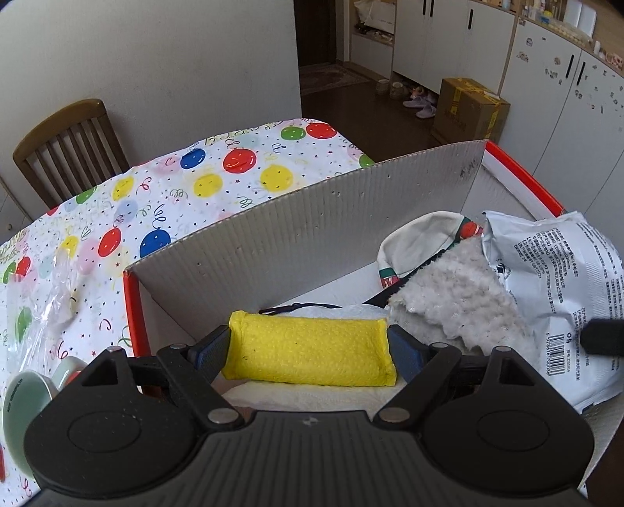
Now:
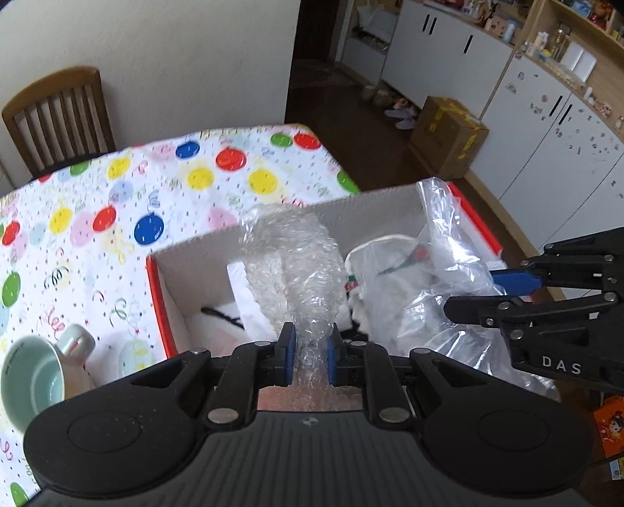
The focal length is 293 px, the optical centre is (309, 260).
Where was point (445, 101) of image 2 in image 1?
[461, 81]
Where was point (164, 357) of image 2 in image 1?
hidden
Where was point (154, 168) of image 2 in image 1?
[158, 182]
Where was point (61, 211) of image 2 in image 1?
[68, 240]
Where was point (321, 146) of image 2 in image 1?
[337, 134]
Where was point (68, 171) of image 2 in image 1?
[74, 199]
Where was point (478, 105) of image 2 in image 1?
[493, 80]
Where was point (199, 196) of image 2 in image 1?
[206, 203]
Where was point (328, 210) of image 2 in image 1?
[347, 186]
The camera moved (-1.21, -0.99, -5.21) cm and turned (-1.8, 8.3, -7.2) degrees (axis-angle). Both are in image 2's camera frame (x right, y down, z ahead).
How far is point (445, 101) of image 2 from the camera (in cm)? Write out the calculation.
Same point in image 1: (461, 81)
Lens distortion: too large to triangulate
Estimated depth: about 148.1 cm
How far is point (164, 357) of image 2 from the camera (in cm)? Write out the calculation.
Same point in image 1: hidden, so can't triangulate
Estimated depth: about 23.7 cm
